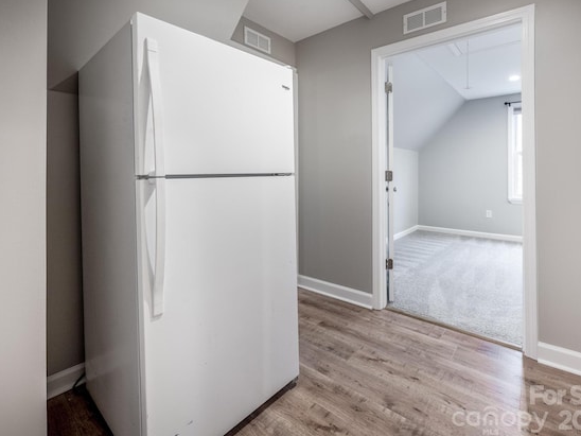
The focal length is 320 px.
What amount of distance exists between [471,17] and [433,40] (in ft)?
0.85

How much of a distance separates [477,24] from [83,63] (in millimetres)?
2359

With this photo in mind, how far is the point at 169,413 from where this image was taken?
1.18 metres

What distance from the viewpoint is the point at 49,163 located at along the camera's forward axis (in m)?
1.64

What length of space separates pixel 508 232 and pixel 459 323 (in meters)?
3.88

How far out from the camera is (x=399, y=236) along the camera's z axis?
19.2 ft

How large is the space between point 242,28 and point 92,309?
232 cm

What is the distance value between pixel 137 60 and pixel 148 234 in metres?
0.58

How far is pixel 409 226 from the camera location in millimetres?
6235

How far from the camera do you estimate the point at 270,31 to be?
292 cm

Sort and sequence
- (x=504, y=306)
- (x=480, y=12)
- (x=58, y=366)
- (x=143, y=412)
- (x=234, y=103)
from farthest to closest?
(x=504, y=306)
(x=480, y=12)
(x=58, y=366)
(x=234, y=103)
(x=143, y=412)

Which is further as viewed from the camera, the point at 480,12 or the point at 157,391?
the point at 480,12

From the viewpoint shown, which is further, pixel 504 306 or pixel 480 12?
pixel 504 306

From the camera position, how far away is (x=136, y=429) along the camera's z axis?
1191 mm

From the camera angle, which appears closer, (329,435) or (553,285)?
(329,435)

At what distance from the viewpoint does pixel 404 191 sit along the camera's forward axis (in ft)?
19.7

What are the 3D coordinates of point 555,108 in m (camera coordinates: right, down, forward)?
(1.53, -0.63, 1.82)

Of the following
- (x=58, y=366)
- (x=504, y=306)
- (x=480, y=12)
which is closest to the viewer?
(x=58, y=366)

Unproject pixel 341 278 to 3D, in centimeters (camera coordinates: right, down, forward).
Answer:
(48, 57, 300)

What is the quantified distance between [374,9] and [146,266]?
256cm

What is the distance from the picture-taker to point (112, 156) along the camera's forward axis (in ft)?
4.23

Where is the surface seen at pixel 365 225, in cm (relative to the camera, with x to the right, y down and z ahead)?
(65, 6, 279)

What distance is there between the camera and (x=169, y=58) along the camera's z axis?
113cm
